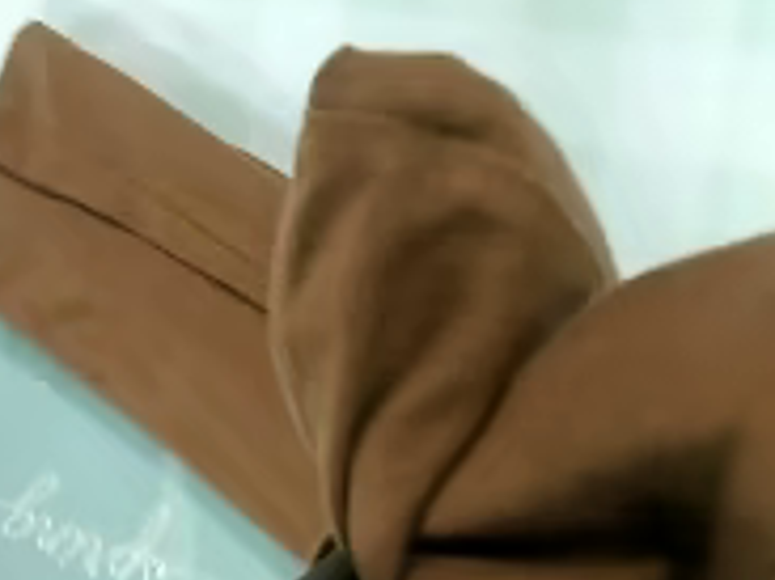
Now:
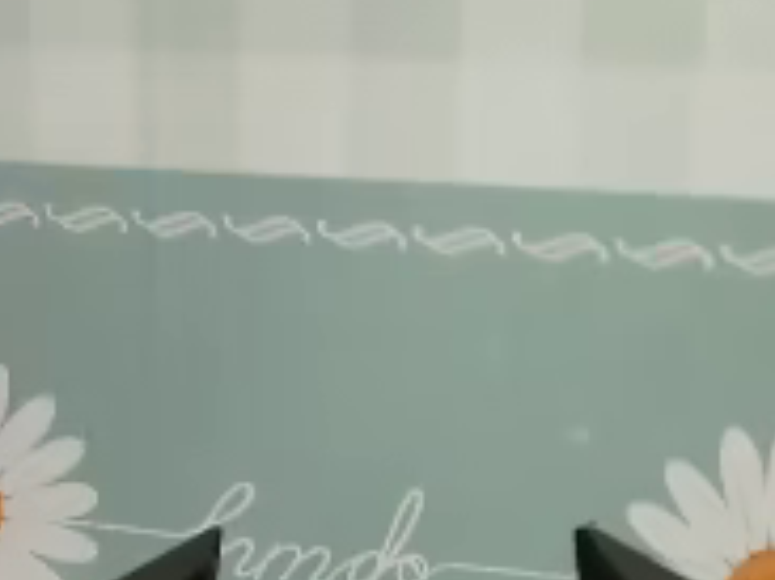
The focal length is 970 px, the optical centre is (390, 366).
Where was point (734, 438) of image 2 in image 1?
out of view
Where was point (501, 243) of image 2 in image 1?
out of view
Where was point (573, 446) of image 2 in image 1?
out of view
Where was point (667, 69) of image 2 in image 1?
out of view
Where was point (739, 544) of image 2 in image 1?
out of view
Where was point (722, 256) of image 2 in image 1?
out of view
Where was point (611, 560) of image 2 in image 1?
on the gripper
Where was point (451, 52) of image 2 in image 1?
out of view
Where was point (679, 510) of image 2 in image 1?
out of view
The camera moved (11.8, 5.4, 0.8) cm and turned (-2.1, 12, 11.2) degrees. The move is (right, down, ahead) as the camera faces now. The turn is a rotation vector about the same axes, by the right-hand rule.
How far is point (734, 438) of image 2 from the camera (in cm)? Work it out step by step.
In image 1: out of view, so can't triangulate
Depth ≈ 34.0 cm
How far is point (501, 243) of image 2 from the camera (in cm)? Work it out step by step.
In image 1: out of view, so can't triangulate
Depth ≈ 34.4 cm
